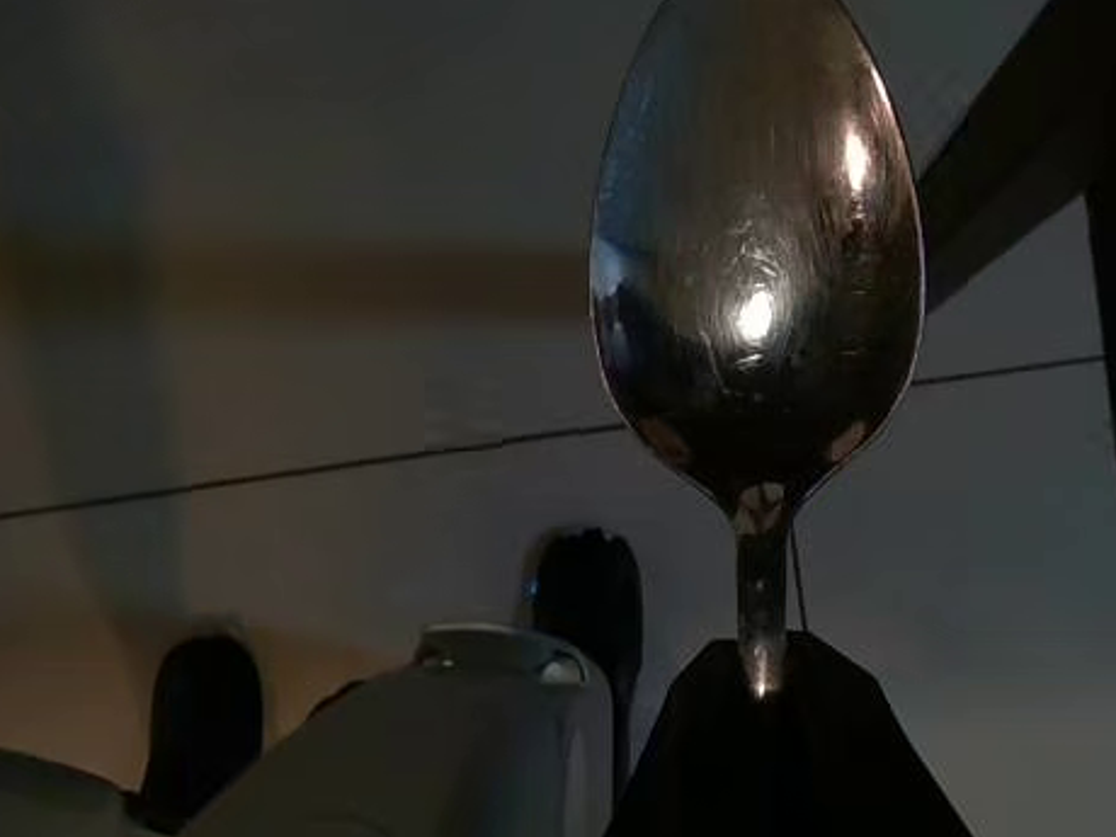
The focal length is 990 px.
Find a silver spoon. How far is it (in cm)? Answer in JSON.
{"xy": [755, 255], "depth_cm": 10.4}
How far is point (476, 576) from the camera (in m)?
0.644
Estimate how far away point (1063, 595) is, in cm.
63.3
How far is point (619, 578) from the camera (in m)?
0.639
